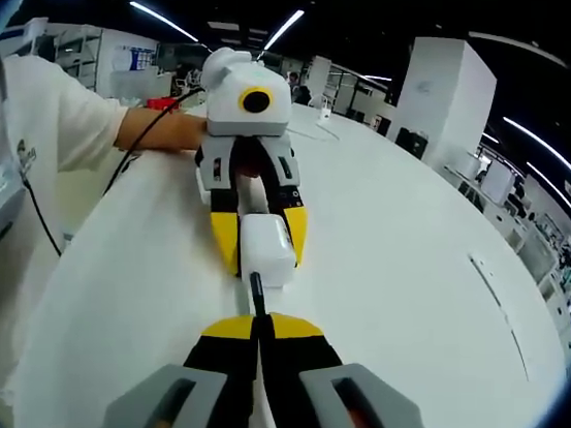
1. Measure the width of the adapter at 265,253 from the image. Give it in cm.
Maybe 3.6 cm.
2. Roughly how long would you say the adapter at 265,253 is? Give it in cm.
Somewhere around 5.5 cm.
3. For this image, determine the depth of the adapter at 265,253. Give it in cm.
Close to 14.4 cm.
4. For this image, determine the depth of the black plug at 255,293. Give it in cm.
I'd estimate 13.6 cm.
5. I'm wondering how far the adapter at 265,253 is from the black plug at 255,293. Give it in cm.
Approximately 2.7 cm.
